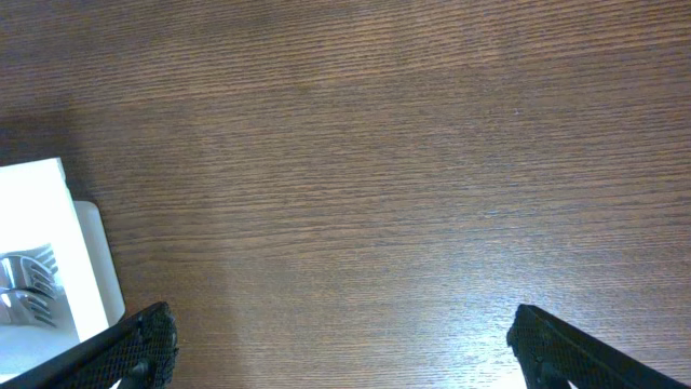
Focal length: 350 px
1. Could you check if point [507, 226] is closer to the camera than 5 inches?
No
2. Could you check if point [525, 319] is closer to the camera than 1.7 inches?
No
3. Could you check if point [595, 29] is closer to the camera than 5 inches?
No
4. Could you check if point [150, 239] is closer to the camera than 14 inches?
Yes
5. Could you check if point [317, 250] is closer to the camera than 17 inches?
Yes
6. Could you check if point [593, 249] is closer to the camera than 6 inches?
No
